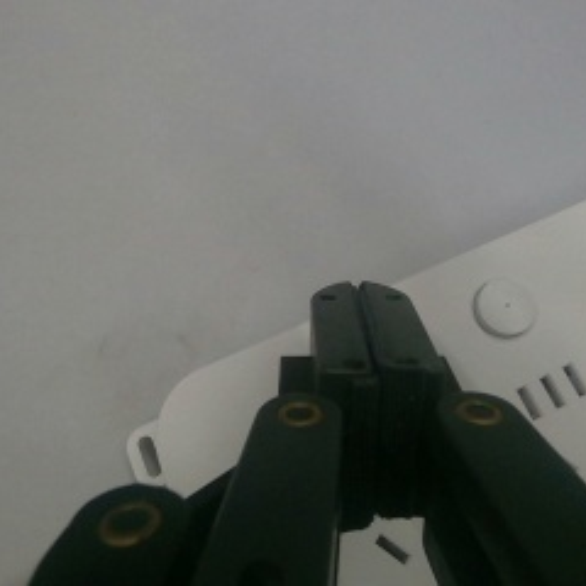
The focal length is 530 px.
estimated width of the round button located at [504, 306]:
15 millimetres
